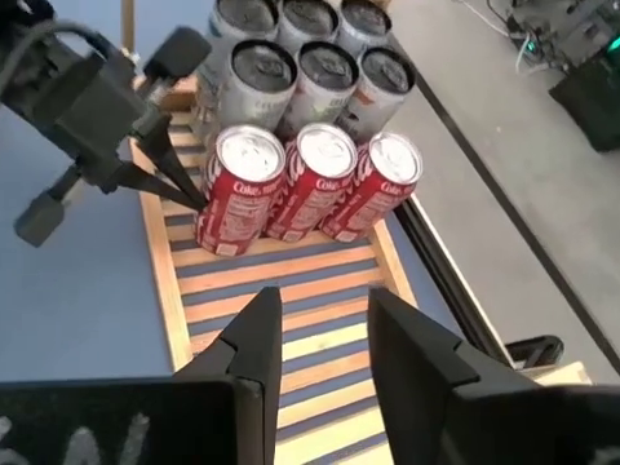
the Coke can at pixel <247, 159> measured width (centimeters)	5.9
the Coke can at pixel <247, 159> depth value (centimeters)	32.4
